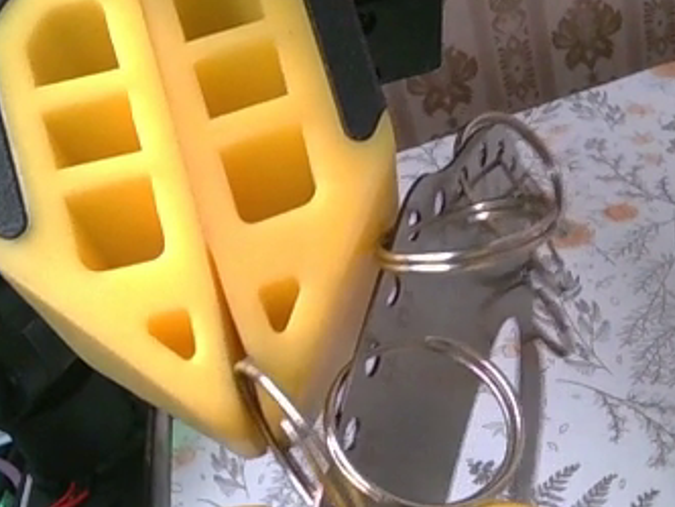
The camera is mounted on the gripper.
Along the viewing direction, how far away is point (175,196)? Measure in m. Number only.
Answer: 0.093
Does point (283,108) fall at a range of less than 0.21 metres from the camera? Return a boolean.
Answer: True
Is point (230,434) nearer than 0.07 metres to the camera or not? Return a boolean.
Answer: False
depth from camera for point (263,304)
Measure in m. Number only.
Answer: 0.092
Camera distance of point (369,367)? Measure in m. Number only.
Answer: 0.108
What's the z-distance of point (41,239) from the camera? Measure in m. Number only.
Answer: 0.093
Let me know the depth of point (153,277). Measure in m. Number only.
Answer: 0.092
